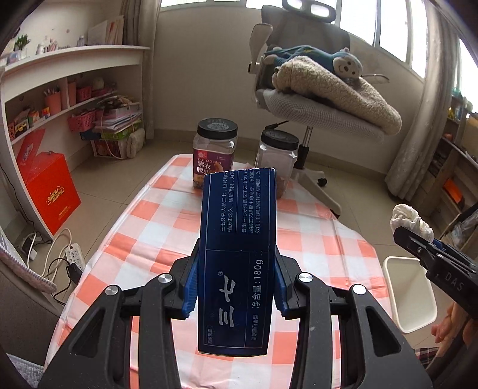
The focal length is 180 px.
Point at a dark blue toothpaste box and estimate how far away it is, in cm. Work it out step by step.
Position in the image: (239, 254)
Edge pixels: (197, 259), (274, 263)
Size in pixels = sqrt((274 - 197)**2 + (263 - 259)**2) = 77 px
Actual size ~ 4.1 cm
Distance from the camera = focal length * actual size / size in pixels = 180 * 4.1 / 77 = 9.6 cm
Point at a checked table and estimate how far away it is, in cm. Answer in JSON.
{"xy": [155, 215], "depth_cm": 38.3}
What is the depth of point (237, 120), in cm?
120.5
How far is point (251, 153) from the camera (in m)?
1.282
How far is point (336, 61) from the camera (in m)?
0.408
